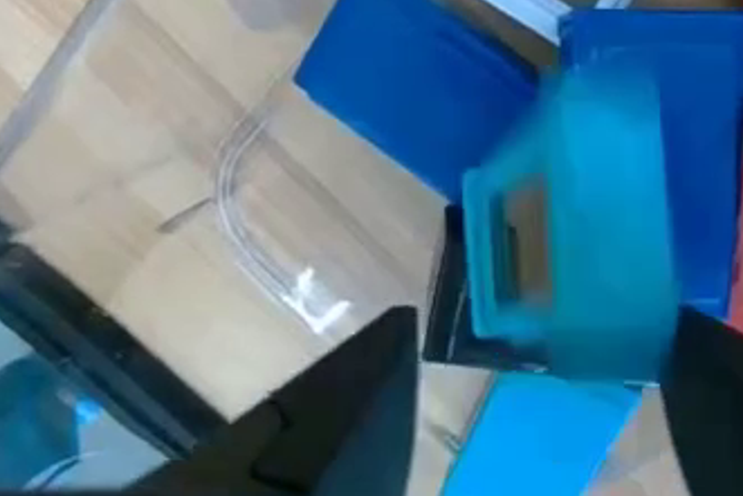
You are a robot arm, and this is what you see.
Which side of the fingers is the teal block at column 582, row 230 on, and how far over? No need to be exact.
right by 4mm

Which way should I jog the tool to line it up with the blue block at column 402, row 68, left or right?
left

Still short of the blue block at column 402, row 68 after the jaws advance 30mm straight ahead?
yes

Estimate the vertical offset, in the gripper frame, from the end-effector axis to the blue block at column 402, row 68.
up by 29mm

